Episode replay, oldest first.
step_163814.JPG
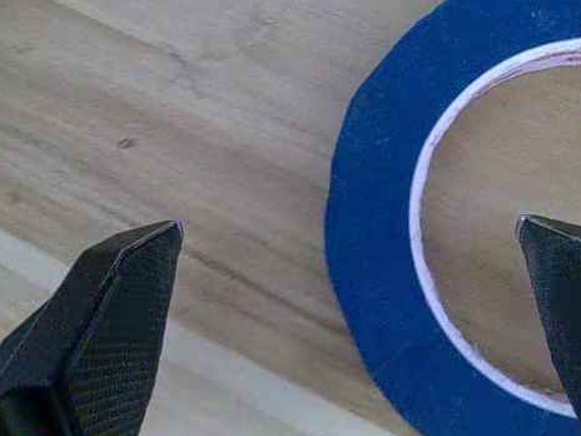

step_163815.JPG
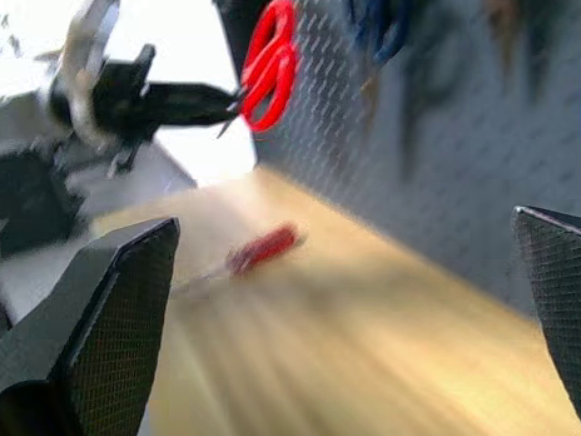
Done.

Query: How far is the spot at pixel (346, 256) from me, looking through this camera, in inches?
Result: 21 inches
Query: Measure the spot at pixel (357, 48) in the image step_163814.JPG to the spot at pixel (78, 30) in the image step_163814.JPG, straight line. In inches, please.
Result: 3 inches
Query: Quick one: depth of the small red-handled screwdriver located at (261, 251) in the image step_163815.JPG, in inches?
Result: 23 inches
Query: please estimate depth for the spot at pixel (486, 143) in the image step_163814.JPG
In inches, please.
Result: 5 inches
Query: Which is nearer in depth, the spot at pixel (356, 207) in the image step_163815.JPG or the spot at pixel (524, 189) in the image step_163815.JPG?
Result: The spot at pixel (524, 189) in the image step_163815.JPG
